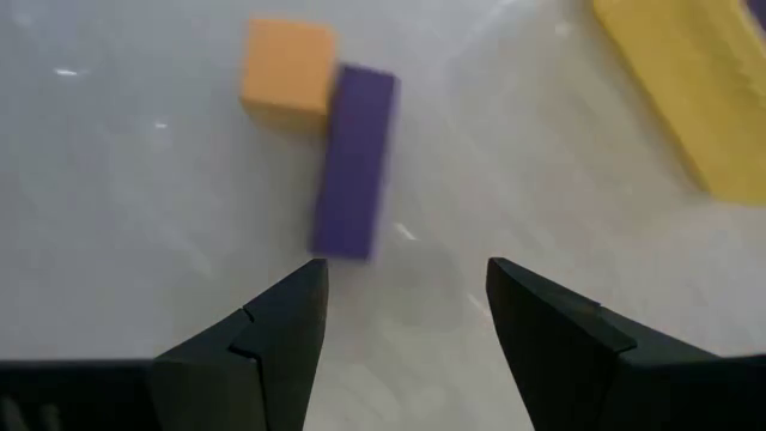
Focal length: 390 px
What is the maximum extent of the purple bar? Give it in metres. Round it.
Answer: 0.07 m.
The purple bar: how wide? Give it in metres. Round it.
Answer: 0.02 m.
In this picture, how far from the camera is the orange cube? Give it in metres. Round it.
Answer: 0.13 m.
